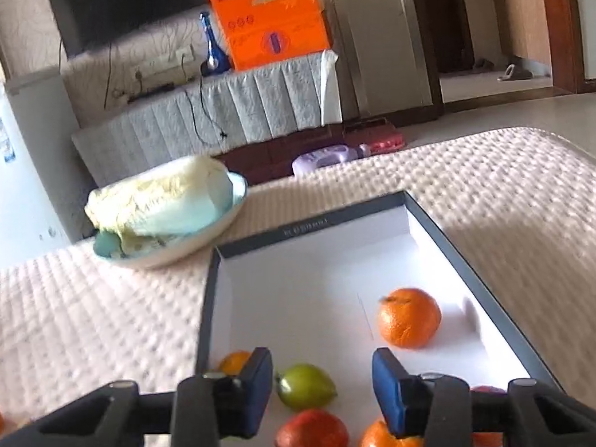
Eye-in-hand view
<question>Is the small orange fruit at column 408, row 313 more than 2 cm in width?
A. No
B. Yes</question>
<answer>B</answer>
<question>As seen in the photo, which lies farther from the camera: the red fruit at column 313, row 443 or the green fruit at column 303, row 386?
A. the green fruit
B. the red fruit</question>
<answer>A</answer>
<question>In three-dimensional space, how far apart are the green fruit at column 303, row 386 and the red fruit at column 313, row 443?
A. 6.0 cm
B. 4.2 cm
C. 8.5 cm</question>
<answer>B</answer>
